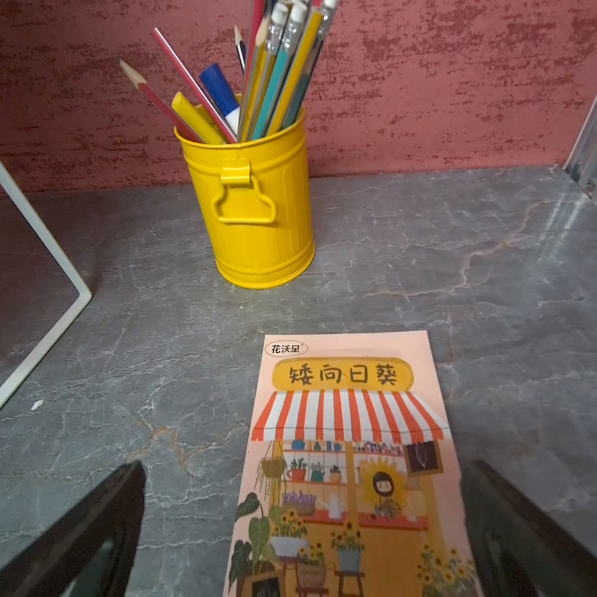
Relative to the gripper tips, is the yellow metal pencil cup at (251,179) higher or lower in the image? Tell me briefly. The yellow metal pencil cup at (251,179) is higher in the image.
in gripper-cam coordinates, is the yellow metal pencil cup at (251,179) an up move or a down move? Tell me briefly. Direction: up.
